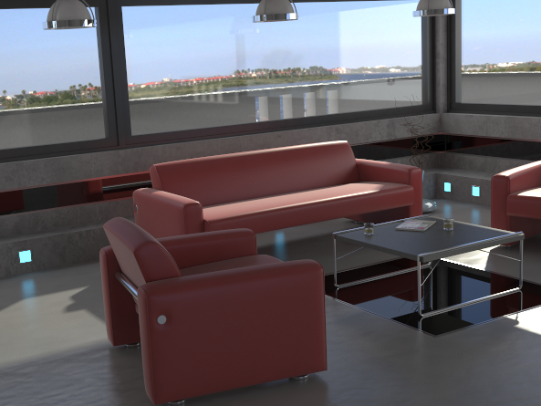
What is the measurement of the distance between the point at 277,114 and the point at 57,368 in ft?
15.7

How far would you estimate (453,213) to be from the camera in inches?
349

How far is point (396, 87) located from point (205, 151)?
279cm

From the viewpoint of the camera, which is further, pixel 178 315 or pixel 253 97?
pixel 253 97

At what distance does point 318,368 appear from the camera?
15.0 ft

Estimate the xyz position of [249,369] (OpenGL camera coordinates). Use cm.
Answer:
(-11, -91, -438)

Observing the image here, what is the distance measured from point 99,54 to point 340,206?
9.04ft

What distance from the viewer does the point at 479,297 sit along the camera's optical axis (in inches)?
234

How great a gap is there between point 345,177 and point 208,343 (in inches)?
169

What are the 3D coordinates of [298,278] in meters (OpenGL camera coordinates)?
(0.15, -0.41, -4.42)

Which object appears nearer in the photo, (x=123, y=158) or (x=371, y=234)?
(x=371, y=234)

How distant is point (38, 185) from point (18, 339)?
235cm

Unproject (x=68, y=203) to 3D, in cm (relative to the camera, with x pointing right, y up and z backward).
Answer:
(-193, -1, -763)

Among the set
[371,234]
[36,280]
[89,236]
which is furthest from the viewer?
[89,236]

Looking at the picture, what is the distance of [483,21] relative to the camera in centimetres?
961

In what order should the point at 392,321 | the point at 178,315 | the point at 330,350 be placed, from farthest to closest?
the point at 392,321 → the point at 330,350 → the point at 178,315

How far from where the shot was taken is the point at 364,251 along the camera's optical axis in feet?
24.3

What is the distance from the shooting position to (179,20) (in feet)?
26.9

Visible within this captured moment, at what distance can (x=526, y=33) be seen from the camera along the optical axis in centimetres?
914

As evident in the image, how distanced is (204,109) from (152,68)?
728 millimetres

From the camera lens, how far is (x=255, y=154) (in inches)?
308

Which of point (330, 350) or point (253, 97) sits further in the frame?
point (253, 97)

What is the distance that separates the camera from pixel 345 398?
4321 mm
